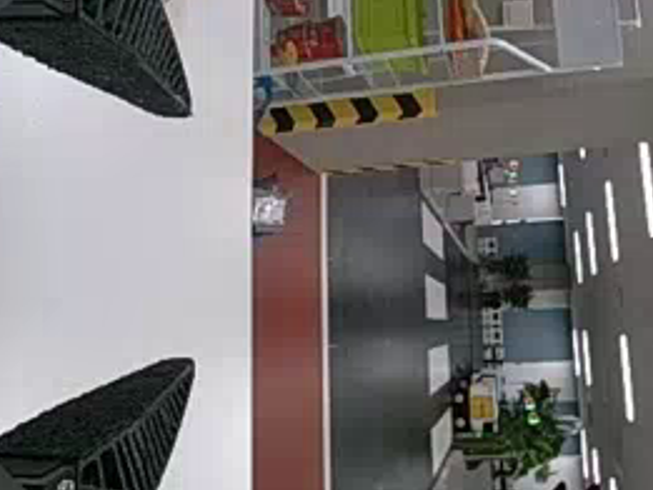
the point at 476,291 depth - 10.65m
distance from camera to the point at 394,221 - 5.26m
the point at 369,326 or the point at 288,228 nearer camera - the point at 288,228
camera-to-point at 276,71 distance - 1.65m
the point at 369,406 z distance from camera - 3.97m
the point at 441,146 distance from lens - 2.67m
